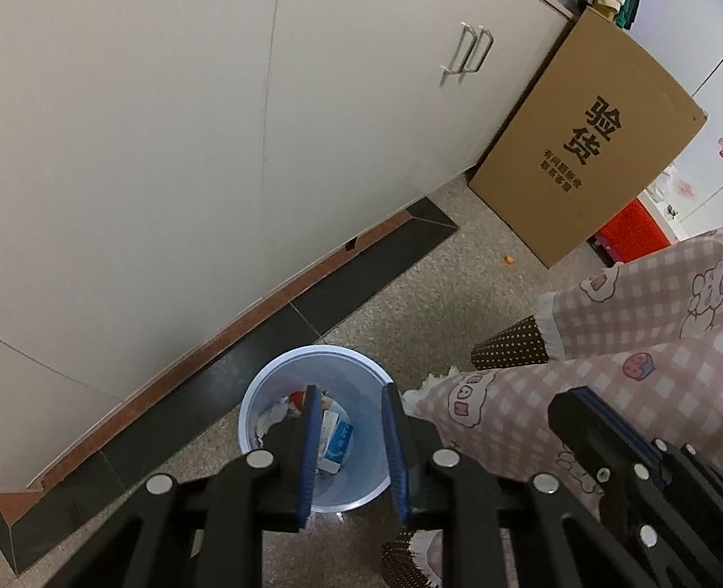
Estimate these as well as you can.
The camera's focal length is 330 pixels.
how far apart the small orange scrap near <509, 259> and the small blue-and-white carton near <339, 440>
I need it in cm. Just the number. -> 80.9
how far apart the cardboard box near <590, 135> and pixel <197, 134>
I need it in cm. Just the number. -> 100.4
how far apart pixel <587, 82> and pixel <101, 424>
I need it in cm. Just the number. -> 149.5
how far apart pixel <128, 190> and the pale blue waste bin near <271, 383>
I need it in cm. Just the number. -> 35.9
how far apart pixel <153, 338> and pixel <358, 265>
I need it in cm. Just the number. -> 56.2
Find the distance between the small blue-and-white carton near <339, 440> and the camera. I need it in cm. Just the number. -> 63.4
